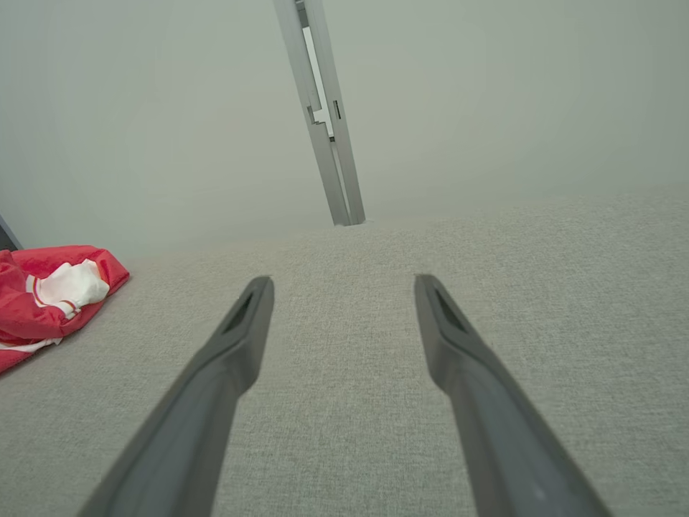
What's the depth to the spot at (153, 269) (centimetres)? 50.2 cm
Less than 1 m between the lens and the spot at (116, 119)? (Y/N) Y
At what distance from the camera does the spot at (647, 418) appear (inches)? 7.5 in
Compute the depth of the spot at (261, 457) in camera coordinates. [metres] 0.216 m
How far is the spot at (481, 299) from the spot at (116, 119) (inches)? 33.7 in
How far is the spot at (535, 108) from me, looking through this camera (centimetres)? 63.9 cm
